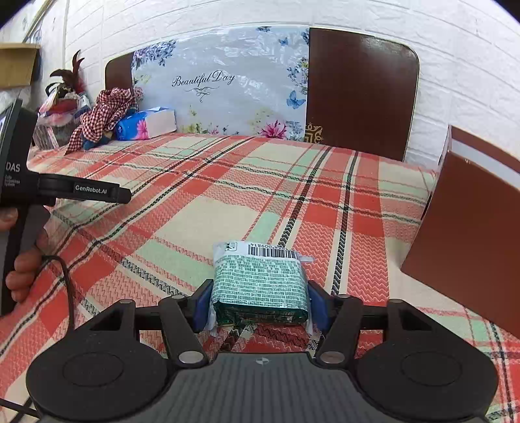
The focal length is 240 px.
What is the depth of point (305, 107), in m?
0.422
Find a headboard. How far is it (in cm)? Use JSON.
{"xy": [361, 91], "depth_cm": 36.7}
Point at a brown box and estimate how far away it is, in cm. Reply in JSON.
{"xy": [468, 234], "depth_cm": 11.8}
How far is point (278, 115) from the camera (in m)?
0.449
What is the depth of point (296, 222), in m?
0.228
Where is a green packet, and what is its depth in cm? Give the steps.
Pixel: (260, 286)
Edge pixels: (213, 286), (307, 287)
Span in the image = √((307 − 213)² + (287 − 286)²) = 94 px
True span ≈ 4.8 cm
Distance from the camera = focal length × true span ÷ span in the image = 240 × 4.8 ÷ 94 = 12.3 cm
